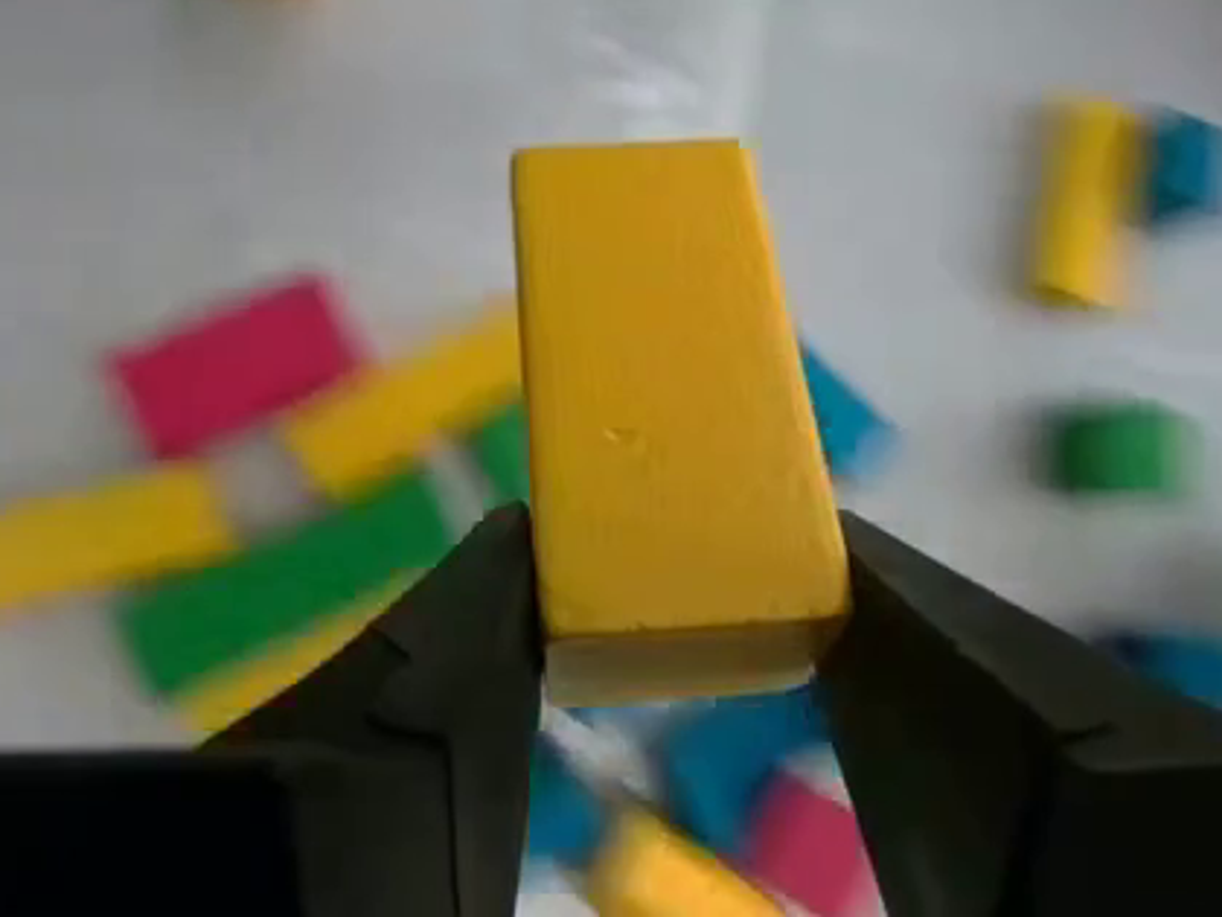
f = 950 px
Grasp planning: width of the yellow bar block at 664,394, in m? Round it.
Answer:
0.03 metres.
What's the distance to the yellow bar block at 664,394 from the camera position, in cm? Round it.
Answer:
10 centimetres.
